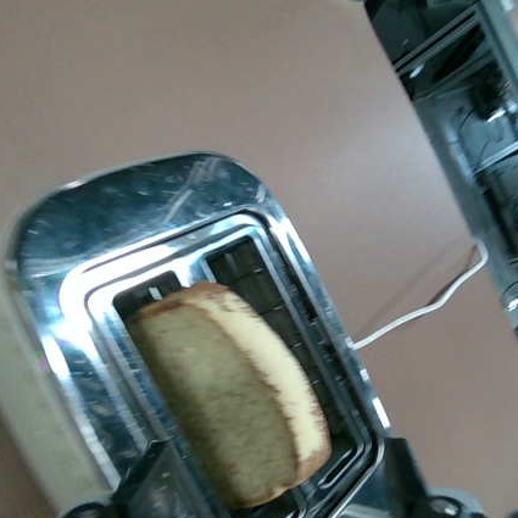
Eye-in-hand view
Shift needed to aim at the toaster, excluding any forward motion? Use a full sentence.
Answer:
For the TCP to aim directly at the toaster, the required in-plane correction is 0.081 m left and 0.076 m up.
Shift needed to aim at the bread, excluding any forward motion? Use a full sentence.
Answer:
For the TCP to aim directly at the bread, the required in-plane correction is 0.022 m left and 0.006 m up.
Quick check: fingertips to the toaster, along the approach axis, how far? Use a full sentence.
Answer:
The gripper's remaining advance to be level with the toaster is 0.054 m.
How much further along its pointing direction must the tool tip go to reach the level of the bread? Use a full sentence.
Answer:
The forward distance from the fingertips along the approach axis to the bread is 0.035 m.
